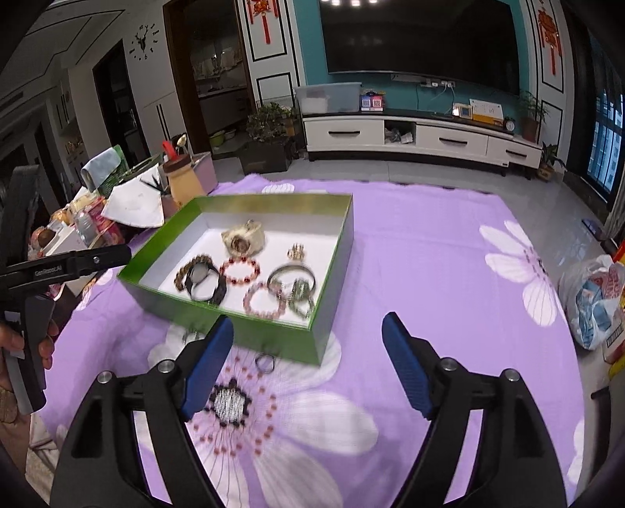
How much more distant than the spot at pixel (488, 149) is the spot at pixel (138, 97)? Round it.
~0.6 m

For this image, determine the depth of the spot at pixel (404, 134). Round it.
~1.6 m

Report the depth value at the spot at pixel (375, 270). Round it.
~0.3 m

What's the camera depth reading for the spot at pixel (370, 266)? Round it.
~0.3 m

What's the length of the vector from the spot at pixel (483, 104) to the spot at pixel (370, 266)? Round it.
~2.1 m

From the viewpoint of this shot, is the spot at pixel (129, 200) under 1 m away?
yes

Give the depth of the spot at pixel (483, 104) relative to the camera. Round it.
~1.3 m

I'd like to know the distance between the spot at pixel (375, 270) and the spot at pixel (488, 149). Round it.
~1.8 m

